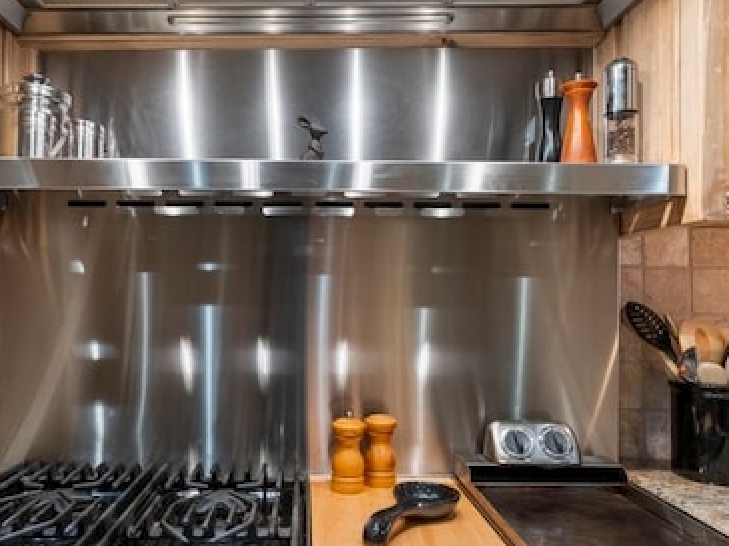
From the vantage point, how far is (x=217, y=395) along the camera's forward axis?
126 centimetres

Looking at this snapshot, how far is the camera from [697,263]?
140 cm

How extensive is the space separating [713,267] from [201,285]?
41.8 inches

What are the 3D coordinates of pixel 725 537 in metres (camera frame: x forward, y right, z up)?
(0.92, 0.50, -0.37)

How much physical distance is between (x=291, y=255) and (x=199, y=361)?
284 millimetres

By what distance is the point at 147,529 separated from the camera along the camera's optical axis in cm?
89

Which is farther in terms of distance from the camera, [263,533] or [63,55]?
[63,55]

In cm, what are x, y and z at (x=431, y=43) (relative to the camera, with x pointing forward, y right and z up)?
(134, 13, 46)

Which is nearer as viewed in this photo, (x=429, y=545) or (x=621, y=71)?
(x=429, y=545)

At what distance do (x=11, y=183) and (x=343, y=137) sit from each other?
2.14ft

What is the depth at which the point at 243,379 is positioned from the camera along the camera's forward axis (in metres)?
1.26

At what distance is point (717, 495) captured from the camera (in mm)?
1122

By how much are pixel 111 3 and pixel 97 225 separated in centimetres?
43

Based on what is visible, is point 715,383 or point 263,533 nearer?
point 263,533

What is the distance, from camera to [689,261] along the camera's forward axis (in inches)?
55.1

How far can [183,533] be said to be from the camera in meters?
0.88

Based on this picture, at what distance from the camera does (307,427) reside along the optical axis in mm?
1263

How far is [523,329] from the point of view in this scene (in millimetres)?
1324

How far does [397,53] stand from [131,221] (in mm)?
645

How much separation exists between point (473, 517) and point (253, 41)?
0.99 m

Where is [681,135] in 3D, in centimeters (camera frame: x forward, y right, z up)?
(108, 50, 22)
